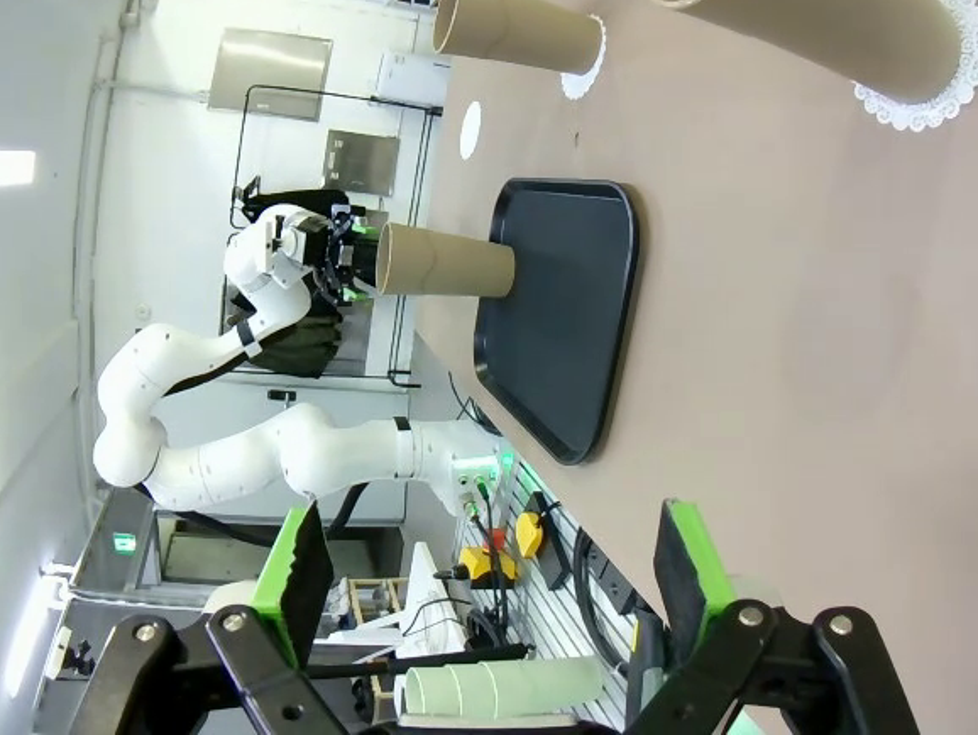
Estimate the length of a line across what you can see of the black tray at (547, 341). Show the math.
Physical span: about 26.6 cm
Edge pixels: (534, 436), (574, 180)
Apparent span = sqrt((574 - 534)^2 + (436 - 180)^2) = 259 px
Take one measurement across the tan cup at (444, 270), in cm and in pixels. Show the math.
Physical span: about 6.9 cm
Edge pixels: (444, 294), (446, 234)
Apparent span = sqrt((446 - 444)^2 + (294 - 234)^2) = 60 px
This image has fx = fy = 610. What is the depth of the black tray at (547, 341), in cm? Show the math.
Distance = focal length * physical span / apparent span = 610 * 26.6 / 259 = 62.6 cm
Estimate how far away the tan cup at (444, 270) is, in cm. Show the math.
Distance = focal length * physical span / apparent span = 610 * 6.9 / 60 = 70.2 cm
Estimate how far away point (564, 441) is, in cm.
59.3
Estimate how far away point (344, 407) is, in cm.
457.6
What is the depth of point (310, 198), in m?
3.888
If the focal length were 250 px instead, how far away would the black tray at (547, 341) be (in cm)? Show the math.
Distance = focal length * physical span / apparent span = 250 * 26.6 / 259 = 25.7 cm
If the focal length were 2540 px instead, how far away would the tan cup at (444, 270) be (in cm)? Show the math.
Distance = focal length * physical span / apparent span = 2540 * 6.9 / 60 = 292.1 cm
